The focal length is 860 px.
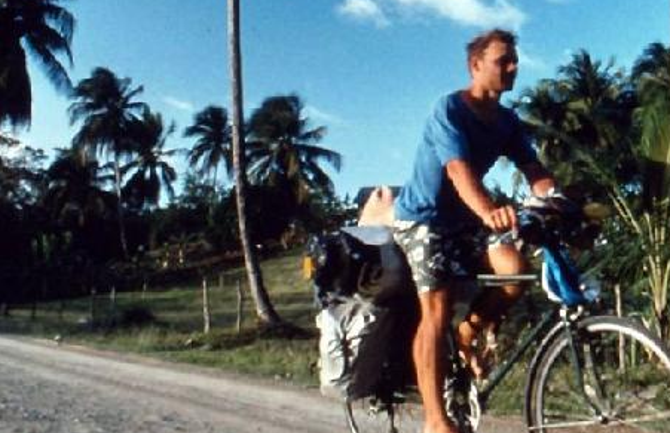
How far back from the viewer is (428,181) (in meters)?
3.53

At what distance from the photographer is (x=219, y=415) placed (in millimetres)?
5391

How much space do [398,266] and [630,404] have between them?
1079 millimetres

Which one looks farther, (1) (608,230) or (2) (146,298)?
(2) (146,298)

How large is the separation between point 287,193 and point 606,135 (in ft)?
136

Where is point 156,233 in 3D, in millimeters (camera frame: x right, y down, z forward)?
(-10909, 1017, 53734)

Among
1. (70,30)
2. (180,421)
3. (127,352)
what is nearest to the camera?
(180,421)

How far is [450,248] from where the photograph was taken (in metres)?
3.51

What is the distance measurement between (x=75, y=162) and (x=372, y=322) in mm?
51407

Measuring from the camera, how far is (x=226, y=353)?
12822 millimetres

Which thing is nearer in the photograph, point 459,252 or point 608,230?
point 459,252

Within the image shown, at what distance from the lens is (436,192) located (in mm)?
3506

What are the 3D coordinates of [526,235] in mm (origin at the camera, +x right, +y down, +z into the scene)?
(709, 68, 3164)

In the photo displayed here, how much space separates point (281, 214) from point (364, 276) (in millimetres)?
46803

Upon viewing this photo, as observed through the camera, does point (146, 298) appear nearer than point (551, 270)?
No

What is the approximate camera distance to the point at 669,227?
816 cm

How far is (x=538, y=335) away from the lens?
342 cm

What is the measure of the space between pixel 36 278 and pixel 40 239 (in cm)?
843

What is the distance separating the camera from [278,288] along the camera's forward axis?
32.9 meters

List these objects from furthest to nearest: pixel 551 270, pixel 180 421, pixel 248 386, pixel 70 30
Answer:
1. pixel 70 30
2. pixel 248 386
3. pixel 180 421
4. pixel 551 270

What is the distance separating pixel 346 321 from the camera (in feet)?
12.5

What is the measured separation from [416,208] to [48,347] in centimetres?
1085

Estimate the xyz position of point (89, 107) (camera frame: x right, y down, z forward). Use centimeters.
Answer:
(-1469, -659, 5241)
